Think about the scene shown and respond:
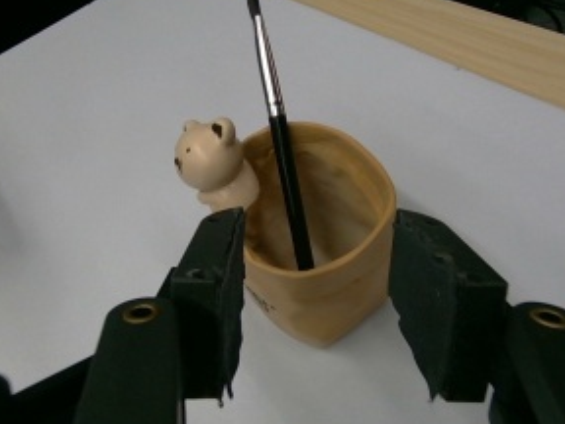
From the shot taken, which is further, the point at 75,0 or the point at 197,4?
the point at 75,0

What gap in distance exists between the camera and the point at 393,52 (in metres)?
0.32

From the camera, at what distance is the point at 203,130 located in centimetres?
15.4

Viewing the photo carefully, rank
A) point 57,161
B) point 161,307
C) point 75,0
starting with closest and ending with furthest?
point 161,307 → point 57,161 → point 75,0

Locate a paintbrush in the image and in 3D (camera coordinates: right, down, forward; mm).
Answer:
[277,122], at (-2, -37, 176)

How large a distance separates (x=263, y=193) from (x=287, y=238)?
0.03 m

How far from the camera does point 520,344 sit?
6.5cm

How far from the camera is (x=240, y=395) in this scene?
0.643 feet

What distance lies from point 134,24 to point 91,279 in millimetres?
293

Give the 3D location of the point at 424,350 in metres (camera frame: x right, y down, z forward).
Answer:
(0.028, 0.027, 0.083)

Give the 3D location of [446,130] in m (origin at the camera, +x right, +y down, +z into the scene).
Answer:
(0.102, -0.051, 0.267)

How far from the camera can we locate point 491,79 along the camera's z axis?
319 mm

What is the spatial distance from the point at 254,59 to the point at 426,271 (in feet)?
0.99

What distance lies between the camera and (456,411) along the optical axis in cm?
17.4

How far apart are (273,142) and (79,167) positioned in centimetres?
20.3

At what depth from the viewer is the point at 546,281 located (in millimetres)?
198

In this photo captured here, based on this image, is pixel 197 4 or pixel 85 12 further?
pixel 85 12

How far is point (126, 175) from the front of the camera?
11.78 inches
